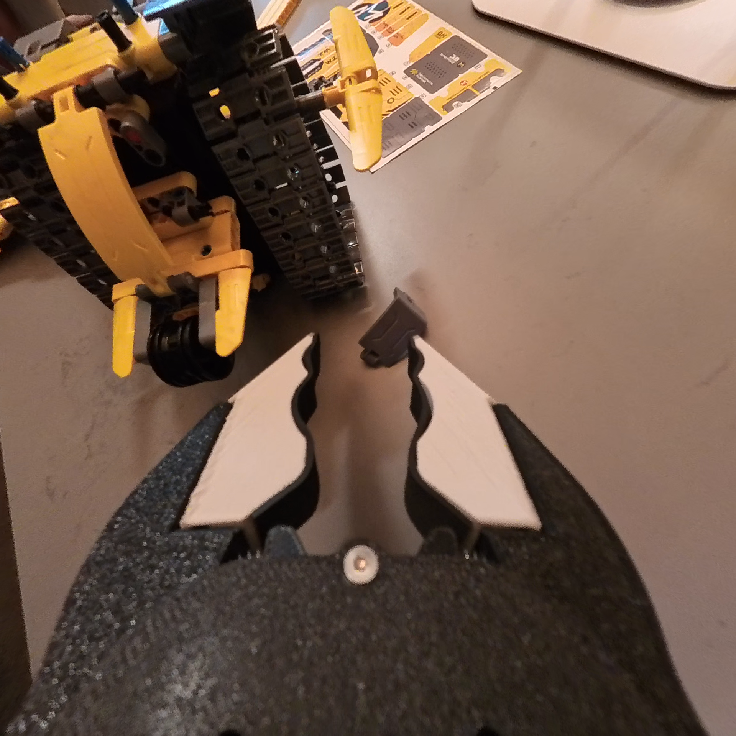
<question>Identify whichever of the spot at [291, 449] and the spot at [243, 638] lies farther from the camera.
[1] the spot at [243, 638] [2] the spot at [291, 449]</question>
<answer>[2]</answer>
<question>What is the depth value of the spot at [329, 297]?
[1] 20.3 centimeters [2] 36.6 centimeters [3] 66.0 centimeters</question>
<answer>[1]</answer>
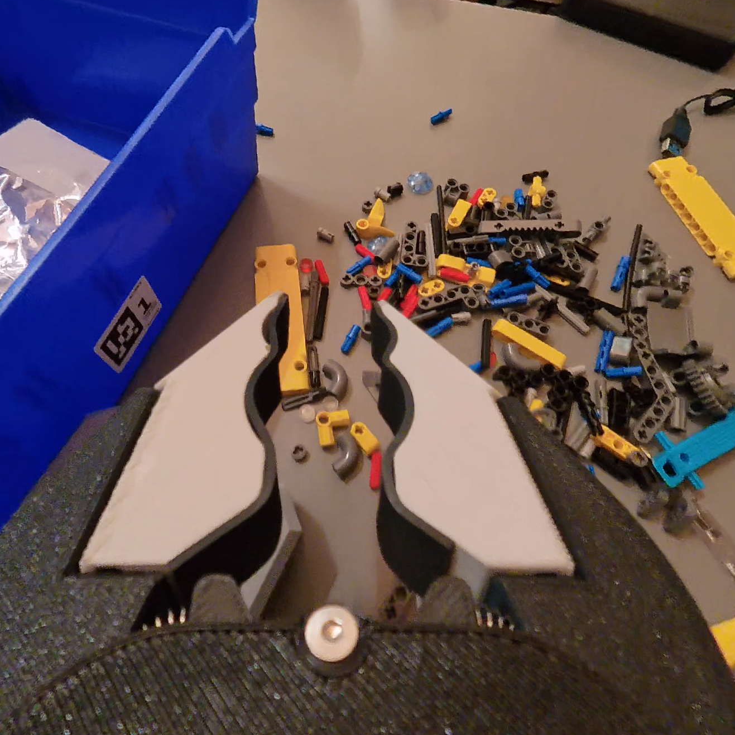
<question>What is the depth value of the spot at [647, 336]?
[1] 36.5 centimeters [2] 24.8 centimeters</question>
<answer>[2]</answer>
